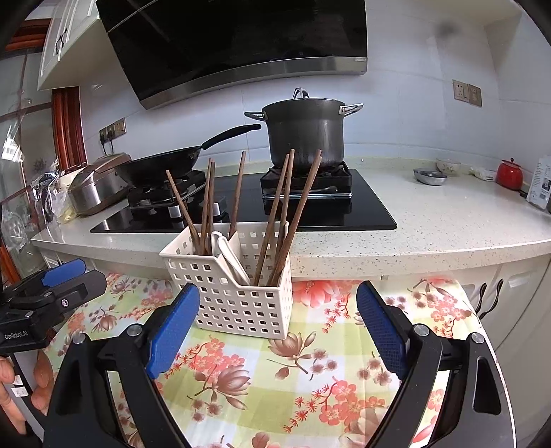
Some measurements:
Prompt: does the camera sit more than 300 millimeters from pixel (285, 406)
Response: no

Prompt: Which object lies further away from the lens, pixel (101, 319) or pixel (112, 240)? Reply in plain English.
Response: Probably pixel (112, 240).

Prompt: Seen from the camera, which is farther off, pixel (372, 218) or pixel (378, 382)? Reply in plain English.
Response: Pixel (372, 218).

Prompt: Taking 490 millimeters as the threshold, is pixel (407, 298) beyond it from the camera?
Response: no

